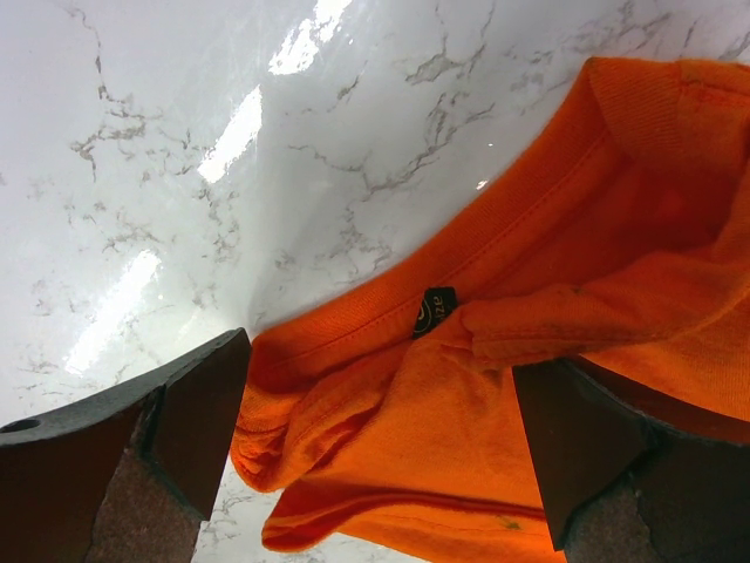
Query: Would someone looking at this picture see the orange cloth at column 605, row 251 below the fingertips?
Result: No
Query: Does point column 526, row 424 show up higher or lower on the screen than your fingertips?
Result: Lower
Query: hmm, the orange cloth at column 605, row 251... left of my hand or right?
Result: Right
